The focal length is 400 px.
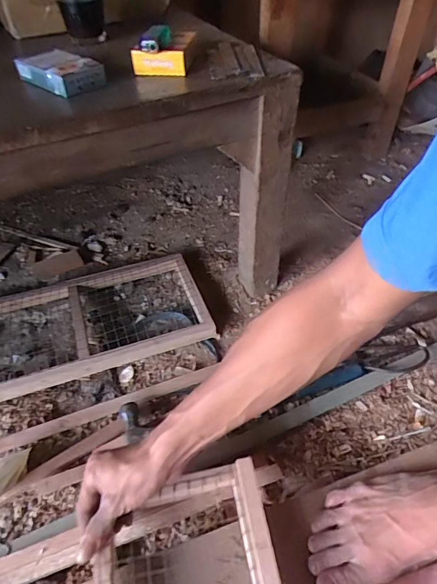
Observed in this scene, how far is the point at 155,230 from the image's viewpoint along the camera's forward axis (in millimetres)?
851

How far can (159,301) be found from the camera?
0.720 m

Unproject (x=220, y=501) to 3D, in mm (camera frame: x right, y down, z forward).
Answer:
(3, 240, 465)

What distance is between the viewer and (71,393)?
609 mm

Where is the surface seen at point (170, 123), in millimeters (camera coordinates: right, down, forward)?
(-52, -180, 432)

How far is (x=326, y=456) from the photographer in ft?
1.682

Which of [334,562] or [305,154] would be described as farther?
[305,154]

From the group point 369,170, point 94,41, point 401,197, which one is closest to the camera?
point 401,197

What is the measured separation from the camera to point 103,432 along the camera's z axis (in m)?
0.551

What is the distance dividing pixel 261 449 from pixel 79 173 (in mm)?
398

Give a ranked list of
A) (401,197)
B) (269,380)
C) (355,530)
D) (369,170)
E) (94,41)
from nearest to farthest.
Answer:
1. (401,197)
2. (269,380)
3. (355,530)
4. (94,41)
5. (369,170)

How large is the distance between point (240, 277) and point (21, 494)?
1.469ft

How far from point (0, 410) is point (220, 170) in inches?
26.90

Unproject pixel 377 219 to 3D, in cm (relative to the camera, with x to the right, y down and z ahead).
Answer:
(12.2, -5.6, 31.0)

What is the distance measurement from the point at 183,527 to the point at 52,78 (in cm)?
50.5

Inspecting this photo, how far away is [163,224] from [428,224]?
25.82 inches

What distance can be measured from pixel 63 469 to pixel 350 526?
34.8 cm

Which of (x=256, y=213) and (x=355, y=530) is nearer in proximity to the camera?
(x=355, y=530)

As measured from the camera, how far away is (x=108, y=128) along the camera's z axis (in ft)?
1.330

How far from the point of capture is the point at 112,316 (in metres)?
0.637

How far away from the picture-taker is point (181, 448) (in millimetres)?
389

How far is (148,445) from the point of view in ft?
1.290

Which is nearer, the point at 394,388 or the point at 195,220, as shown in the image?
the point at 394,388
